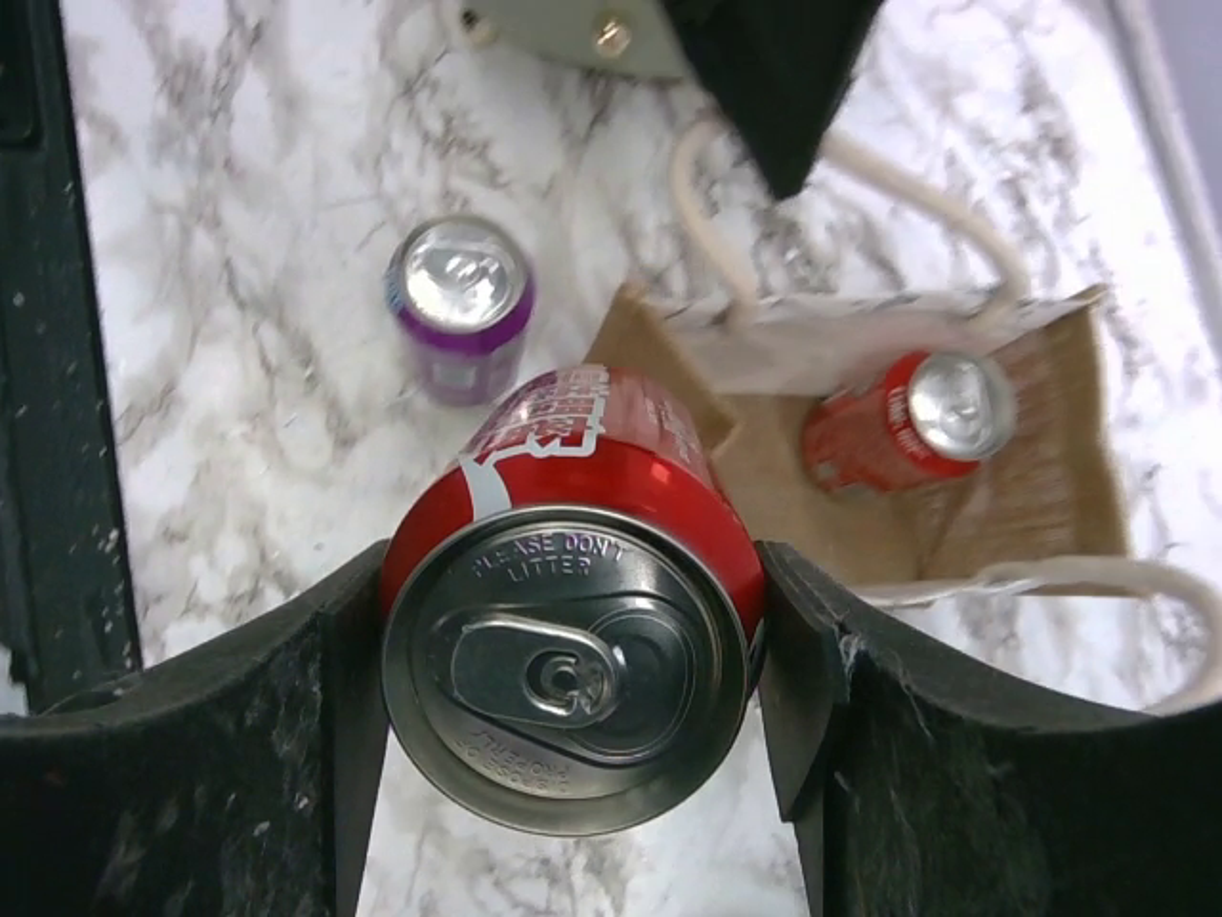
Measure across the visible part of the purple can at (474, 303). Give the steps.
True span: about 5.7 cm
Endpoints: (409, 333), (531, 279)
Span in the image = sqrt((531 - 409)^2 + (333 - 279)^2) = 133 px
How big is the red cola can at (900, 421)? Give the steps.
True span: about 12.0 cm
Endpoints: (802, 443), (1015, 397)
Span in the image = sqrt((1015 - 802)^2 + (443 - 397)^2) = 218 px
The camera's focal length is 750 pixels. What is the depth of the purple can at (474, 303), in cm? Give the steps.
Depth = focal length * true span / span in the image = 750 * 5.7 / 133 = 32.1 cm
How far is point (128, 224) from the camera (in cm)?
40.6
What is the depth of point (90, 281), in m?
0.40
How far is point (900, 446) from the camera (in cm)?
35.7
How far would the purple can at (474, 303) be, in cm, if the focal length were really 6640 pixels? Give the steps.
Depth = focal length * true span / span in the image = 6640 * 5.7 / 133 = 284.6 cm
